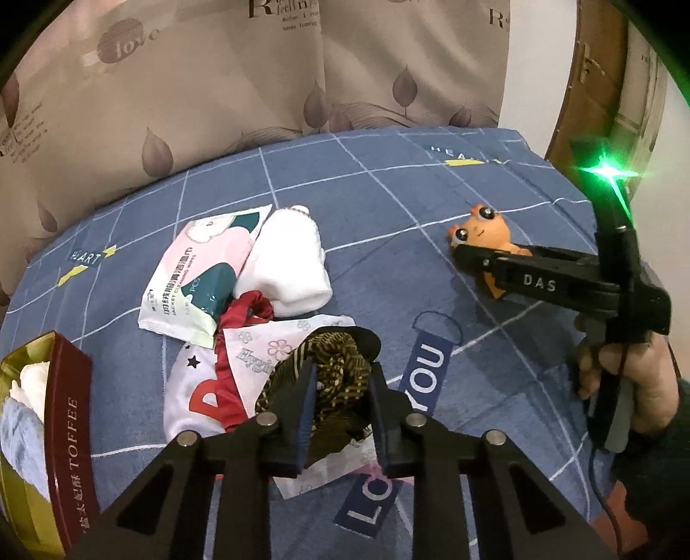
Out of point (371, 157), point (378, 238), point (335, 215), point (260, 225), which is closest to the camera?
point (260, 225)

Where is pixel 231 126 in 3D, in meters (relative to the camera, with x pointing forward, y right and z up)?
(0.326, -0.170, 0.266)

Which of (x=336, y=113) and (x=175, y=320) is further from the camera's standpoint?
(x=336, y=113)

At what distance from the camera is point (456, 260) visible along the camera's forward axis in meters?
0.205

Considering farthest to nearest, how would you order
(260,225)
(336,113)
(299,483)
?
1. (336,113)
2. (260,225)
3. (299,483)

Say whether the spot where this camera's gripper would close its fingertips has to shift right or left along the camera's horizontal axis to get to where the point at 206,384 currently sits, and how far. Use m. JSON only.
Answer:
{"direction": "left", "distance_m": 0.075}

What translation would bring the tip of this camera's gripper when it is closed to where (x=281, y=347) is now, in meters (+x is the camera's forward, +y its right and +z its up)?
(0.010, -0.032, 0.007)

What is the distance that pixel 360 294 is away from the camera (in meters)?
0.199

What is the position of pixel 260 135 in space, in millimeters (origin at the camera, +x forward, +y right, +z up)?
(359, -131, 263)

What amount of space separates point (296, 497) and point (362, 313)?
0.426ft

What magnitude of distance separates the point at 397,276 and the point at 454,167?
247 millimetres

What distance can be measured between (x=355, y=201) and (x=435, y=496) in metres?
0.271

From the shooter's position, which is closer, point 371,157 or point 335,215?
point 335,215

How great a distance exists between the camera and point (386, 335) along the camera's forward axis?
17.8cm

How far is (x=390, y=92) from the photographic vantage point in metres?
0.375

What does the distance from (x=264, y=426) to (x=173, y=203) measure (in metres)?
0.341

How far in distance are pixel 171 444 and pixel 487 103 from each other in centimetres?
70.8

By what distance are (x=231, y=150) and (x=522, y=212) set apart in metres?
0.440

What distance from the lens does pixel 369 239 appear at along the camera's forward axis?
235mm

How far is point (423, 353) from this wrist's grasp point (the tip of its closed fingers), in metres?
0.068

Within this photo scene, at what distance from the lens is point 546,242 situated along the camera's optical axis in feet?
0.787

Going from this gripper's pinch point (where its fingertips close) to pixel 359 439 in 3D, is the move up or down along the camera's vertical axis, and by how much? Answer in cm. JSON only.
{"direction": "down", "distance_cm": 3.2}

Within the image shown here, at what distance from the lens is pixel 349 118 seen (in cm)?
39.8

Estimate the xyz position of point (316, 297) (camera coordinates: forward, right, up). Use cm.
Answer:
(16.4, -1.5, 0.0)

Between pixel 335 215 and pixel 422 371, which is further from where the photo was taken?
pixel 335 215

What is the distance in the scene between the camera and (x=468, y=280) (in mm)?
206

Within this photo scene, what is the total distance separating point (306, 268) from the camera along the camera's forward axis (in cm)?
16.7
